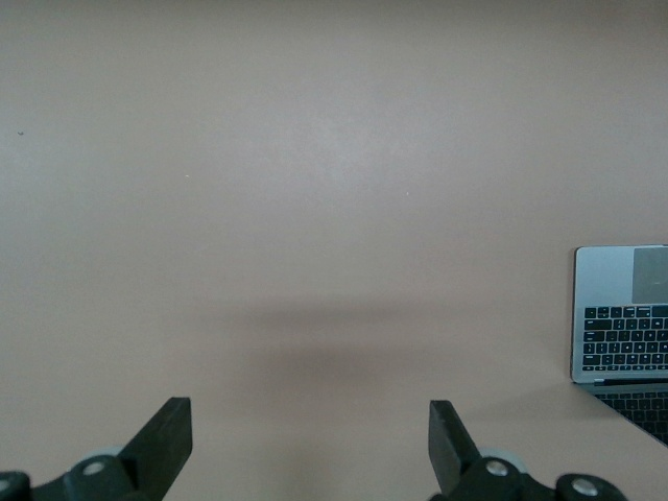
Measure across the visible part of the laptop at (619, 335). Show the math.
True size ≈ 25.7 cm
Opposite edges: (619, 246), (619, 412)
Apparent size = 412 - 246 = 166 px
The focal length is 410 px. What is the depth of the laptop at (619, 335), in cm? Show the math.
Distance = focal length * true size / apparent size = 410 * 25.7 / 166 = 63.5 cm
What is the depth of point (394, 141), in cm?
59.2
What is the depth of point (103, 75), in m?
0.591
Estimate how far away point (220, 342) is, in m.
0.628
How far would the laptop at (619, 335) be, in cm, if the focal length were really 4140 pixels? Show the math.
Distance = focal length * true size / apparent size = 4140 * 25.7 / 166 = 641.0 cm
